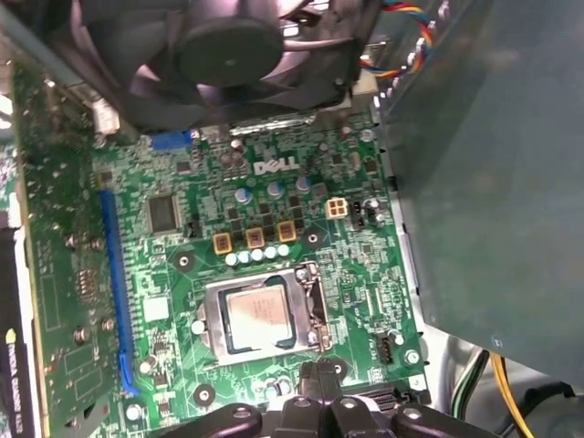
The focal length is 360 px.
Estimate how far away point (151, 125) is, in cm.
15.3
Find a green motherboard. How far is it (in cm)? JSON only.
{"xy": [213, 257], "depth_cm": 20.8}
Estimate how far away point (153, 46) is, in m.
0.119
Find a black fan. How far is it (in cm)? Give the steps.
Location: (179, 64)
Edge pixels: (73, 65), (358, 65)
Apparent span = 358 - 73 = 285 px
Real span ≈ 9.7 cm
Distance = focal length · real span / apparent span = 360 · 9.7 / 285 = 12.3 cm
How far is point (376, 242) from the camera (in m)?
0.213
